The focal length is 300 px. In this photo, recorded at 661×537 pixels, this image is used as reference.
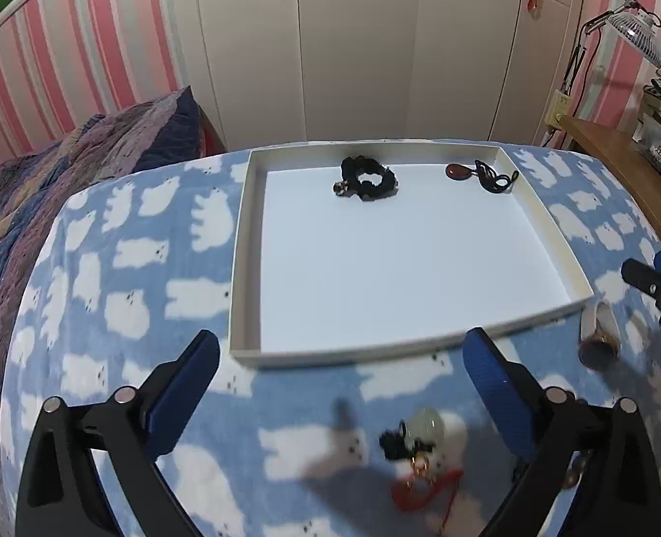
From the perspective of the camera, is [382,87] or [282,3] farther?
[382,87]

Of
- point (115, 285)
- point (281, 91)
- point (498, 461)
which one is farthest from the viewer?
point (281, 91)

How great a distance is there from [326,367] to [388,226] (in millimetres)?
152

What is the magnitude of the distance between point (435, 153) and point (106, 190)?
460mm

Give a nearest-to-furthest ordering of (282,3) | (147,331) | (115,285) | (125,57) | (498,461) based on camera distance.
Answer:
1. (498,461)
2. (147,331)
3. (115,285)
4. (282,3)
5. (125,57)

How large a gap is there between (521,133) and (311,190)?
1.306m

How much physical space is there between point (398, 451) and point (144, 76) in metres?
1.860

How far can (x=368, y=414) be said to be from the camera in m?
0.199

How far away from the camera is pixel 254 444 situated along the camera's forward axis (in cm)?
18.5

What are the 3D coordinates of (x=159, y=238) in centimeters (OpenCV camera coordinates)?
(-18.6, -3.0, 28.8)

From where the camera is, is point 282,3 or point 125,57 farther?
point 125,57

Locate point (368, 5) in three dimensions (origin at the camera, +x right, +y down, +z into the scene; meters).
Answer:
(0.112, -0.818, 0.667)

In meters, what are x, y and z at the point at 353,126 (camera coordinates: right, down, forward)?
(0.087, -0.539, 1.055)

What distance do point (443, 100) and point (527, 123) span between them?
1.568ft

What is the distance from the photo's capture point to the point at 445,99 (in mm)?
966

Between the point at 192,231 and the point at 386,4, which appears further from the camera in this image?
the point at 386,4

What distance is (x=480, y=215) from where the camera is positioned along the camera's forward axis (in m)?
0.307

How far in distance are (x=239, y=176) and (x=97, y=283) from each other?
212 mm

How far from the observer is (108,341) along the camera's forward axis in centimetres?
22.0

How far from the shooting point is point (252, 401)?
0.669 feet

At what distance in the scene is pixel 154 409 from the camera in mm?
64

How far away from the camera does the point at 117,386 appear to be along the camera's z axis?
19.8 centimetres

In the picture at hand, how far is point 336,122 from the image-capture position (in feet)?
3.384
